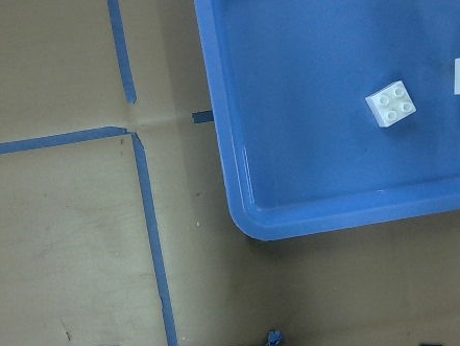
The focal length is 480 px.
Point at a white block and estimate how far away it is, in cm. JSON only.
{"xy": [390, 106], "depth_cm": 44.9}
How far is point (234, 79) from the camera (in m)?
0.462
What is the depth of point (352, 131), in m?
0.472
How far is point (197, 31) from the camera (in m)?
0.457
